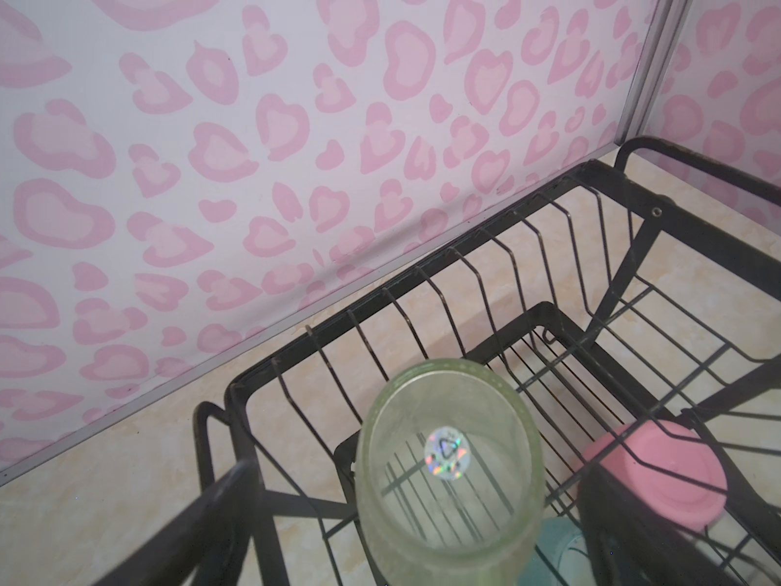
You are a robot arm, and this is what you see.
### Which way should the pink tumbler at pixel (686, 503) slide to get closer to the centre of the photo, left or right?
(1) right
(2) left
2

### If the image were mirrored left to right before planning, on which side, left or right, would the pink tumbler at pixel (686, 503) appear?
(1) left
(2) right
1

### If we cropped this photo down to only its right half, would the part of the rack at pixel (559, 332) still be in it?
(1) yes
(2) no
1

